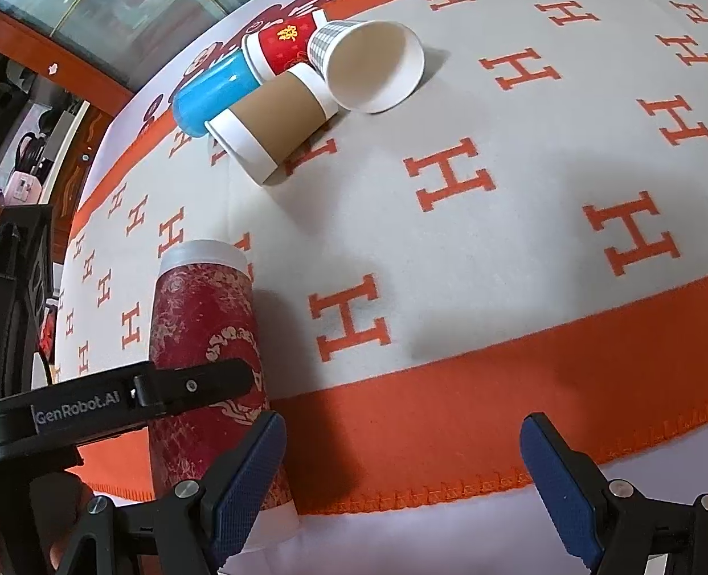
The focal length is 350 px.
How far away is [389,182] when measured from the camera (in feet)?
0.73

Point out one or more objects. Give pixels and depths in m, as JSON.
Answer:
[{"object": "red cup", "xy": [285, 45], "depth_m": 0.258}, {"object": "blue cup", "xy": [217, 88], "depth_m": 0.285}]

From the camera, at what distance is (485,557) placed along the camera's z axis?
0.14 metres

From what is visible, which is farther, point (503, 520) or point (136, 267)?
point (136, 267)

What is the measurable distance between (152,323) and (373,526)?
0.17 m

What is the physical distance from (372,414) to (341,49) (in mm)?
230

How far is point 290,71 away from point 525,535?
0.33 metres

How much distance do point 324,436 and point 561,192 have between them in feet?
0.66

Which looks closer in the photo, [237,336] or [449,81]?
[237,336]

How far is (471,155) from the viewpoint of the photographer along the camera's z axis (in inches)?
7.90

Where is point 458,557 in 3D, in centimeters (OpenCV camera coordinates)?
(5.3, 14.7, 14.3)

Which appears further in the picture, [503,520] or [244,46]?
[244,46]

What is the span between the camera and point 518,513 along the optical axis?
0.14m

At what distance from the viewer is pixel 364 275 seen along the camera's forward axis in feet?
0.69

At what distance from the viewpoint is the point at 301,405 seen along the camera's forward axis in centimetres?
20.9

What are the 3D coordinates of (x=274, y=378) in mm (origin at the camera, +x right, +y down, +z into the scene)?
(-54, 59, 223)

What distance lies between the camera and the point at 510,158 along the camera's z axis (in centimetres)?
18.9

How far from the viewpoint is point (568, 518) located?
0.06 metres
